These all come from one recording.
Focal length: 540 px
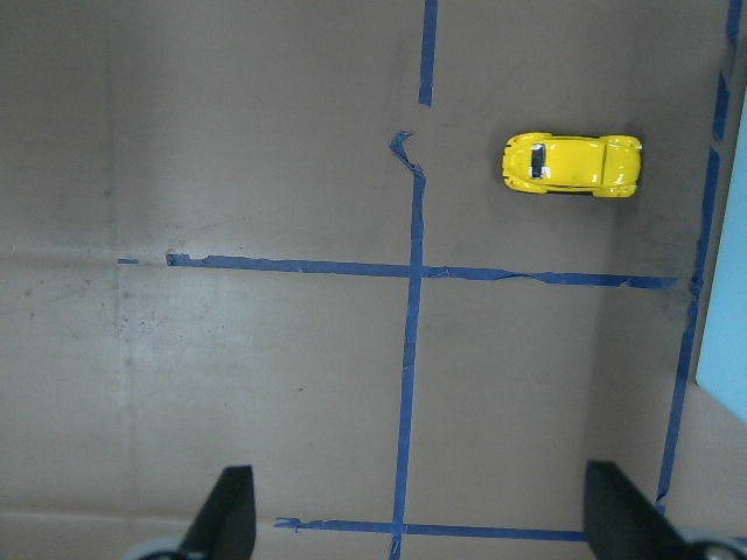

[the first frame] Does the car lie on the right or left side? right
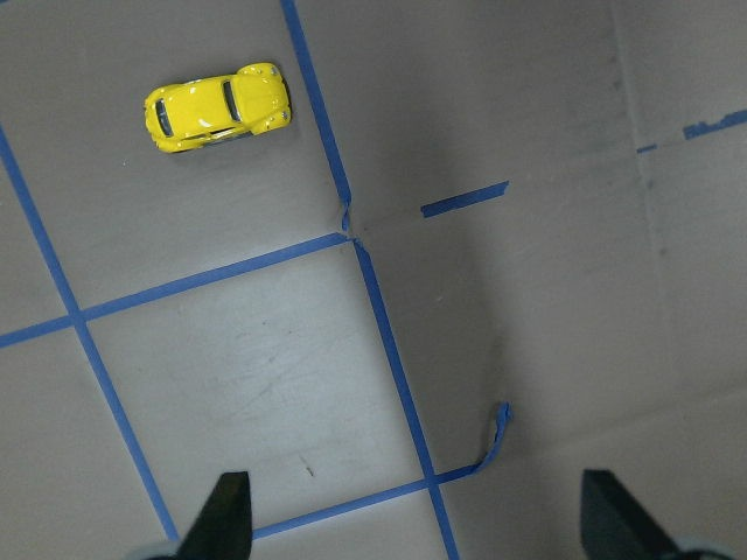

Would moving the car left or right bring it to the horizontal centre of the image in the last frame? right
